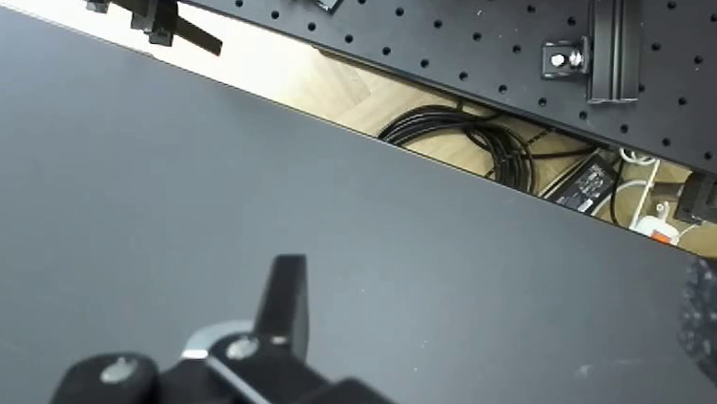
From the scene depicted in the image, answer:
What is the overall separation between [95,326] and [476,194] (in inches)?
14.56

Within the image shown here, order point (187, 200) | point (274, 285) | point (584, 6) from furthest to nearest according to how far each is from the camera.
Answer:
point (187, 200)
point (584, 6)
point (274, 285)

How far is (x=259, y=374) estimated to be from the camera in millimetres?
109

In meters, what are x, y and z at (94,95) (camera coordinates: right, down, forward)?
(-0.238, -0.097, 0.636)

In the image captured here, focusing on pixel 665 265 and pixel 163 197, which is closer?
pixel 665 265

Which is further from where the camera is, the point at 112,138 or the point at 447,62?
the point at 112,138

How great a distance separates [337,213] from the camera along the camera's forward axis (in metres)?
0.605

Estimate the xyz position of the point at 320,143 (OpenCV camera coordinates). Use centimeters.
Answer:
(-3.3, -5.0, 60.3)

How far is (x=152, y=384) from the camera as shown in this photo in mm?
107

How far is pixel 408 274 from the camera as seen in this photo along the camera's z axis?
0.597 meters

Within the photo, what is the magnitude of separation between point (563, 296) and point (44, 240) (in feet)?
1.542

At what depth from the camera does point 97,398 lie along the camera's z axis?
0.334 ft

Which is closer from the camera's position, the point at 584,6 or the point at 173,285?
the point at 584,6

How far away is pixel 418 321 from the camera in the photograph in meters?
0.599

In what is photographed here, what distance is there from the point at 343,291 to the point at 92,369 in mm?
505

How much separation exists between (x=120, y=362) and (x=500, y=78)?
0.499 m

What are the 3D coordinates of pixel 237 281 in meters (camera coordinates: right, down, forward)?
(-0.108, 0.071, 0.625)

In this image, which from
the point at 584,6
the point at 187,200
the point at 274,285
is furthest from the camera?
the point at 187,200

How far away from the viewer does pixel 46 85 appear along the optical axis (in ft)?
2.111

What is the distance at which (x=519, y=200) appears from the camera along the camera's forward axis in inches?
22.70

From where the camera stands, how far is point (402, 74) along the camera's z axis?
58.4 centimetres

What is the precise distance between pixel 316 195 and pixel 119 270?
0.198m

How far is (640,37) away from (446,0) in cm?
15.4
